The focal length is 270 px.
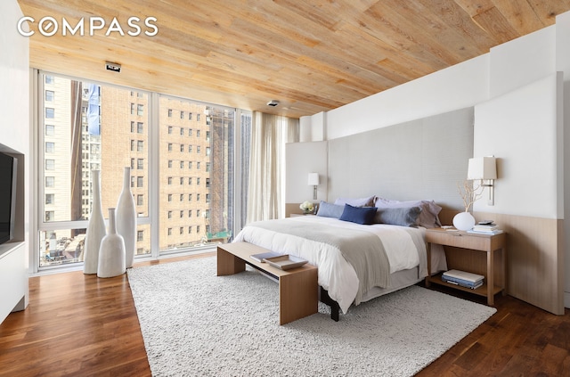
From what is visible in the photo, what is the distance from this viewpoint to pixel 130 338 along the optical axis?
1976 millimetres

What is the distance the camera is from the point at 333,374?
156 centimetres

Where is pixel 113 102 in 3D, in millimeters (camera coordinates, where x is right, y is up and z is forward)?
(-2517, 1268, 4008)

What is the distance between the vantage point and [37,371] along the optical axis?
1613mm

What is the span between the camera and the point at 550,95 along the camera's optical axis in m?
2.32

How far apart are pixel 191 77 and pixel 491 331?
415 cm

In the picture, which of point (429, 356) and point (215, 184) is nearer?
point (429, 356)

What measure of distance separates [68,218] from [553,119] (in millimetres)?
5479

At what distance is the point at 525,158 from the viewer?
2.52m

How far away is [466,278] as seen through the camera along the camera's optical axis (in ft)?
8.81

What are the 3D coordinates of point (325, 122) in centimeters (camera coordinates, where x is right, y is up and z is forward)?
(79, 129, 534)

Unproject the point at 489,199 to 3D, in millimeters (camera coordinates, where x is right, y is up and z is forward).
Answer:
(2155, -113, 2879)

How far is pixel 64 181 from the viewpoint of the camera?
12.1 ft

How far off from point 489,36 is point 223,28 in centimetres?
262

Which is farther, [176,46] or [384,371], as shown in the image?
[176,46]

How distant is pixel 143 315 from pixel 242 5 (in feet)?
8.89

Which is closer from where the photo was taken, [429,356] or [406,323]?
[429,356]

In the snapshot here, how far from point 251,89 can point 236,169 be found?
1.54 m

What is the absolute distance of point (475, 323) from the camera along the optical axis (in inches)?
84.5

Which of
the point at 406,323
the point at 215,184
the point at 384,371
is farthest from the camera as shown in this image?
the point at 215,184

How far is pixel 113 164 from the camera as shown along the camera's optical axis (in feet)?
13.1

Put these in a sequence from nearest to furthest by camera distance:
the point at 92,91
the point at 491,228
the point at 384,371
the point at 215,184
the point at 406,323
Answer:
the point at 384,371
the point at 406,323
the point at 491,228
the point at 92,91
the point at 215,184

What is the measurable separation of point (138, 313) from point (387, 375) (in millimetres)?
2007
